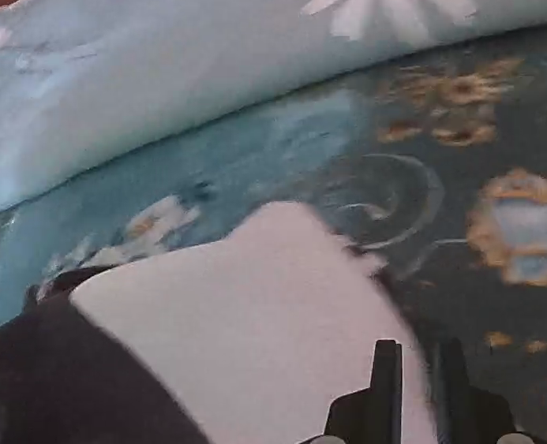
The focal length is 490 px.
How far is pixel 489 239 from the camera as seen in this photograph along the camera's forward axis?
0.833 ft

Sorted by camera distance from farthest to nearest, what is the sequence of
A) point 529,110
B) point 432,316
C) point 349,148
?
1. point 349,148
2. point 529,110
3. point 432,316

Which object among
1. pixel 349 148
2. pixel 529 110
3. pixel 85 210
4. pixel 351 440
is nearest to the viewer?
pixel 351 440

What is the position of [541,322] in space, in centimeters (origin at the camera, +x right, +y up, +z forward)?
(12.7, -4.9, 20.5)

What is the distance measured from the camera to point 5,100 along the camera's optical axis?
809 millimetres

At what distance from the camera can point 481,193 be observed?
0.278m

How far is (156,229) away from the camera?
44.4 cm

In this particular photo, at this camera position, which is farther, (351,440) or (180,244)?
(180,244)

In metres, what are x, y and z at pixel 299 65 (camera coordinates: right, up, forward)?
(0.020, 0.148, 0.446)

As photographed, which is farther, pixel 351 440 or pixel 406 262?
pixel 406 262

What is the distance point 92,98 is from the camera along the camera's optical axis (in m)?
0.626

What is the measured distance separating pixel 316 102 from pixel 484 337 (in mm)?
285

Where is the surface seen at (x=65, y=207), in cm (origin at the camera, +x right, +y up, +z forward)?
(-27.3, 1.8, 58.8)

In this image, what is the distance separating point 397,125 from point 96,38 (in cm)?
75.5

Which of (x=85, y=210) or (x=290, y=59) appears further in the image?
(x=85, y=210)

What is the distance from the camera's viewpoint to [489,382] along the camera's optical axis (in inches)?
7.87

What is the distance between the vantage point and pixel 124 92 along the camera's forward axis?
0.577 metres

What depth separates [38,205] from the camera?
0.647 m

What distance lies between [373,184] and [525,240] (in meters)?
0.119

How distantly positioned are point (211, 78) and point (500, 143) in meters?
0.310

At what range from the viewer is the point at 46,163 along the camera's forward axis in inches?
25.14

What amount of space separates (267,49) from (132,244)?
0.748 feet

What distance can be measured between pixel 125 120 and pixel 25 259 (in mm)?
215
